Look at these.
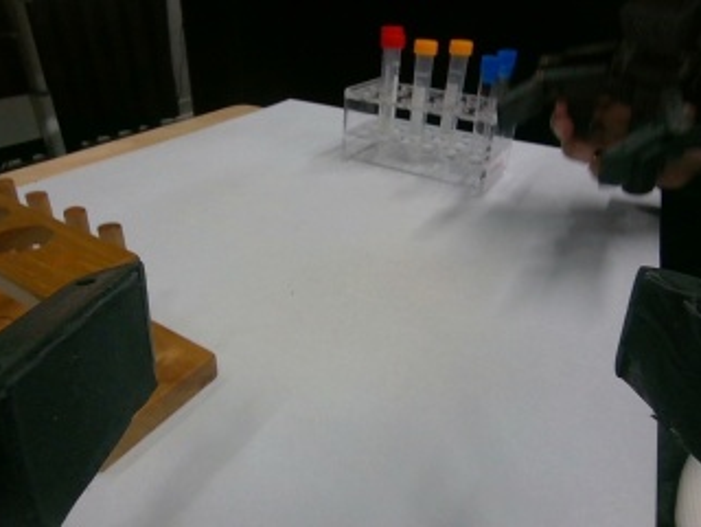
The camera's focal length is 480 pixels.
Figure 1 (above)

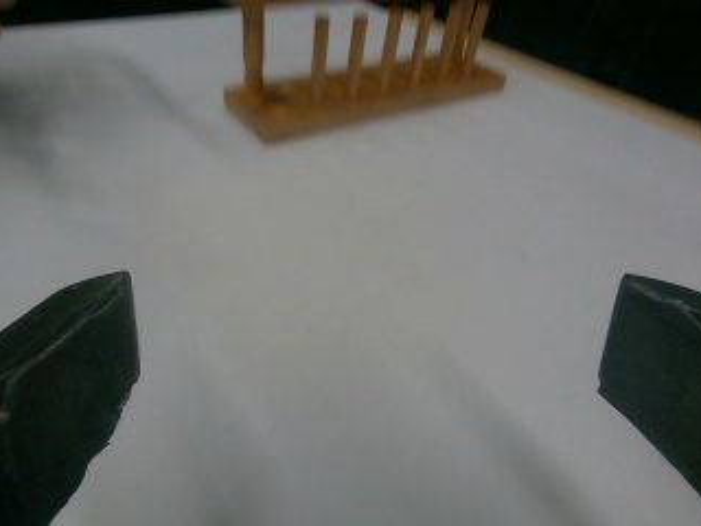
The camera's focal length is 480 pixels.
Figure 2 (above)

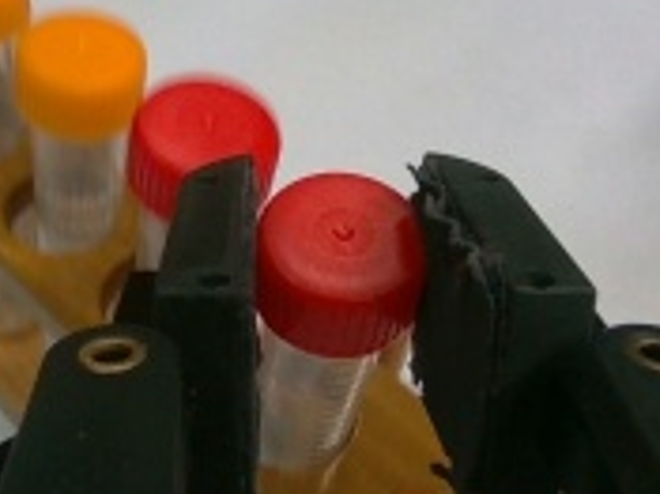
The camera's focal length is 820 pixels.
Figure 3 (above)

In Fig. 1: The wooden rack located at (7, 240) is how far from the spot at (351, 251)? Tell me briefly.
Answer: ~21.5 centimetres
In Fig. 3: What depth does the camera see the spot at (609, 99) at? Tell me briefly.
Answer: Roughly 33.8 centimetres.
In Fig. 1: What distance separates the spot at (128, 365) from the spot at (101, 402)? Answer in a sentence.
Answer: The distance is about 0.8 centimetres.
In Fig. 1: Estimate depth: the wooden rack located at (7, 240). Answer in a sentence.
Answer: The camera is 17.9 centimetres from the wooden rack located at (7, 240).
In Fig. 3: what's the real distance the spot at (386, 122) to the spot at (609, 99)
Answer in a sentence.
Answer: It comes to 9.5 centimetres.
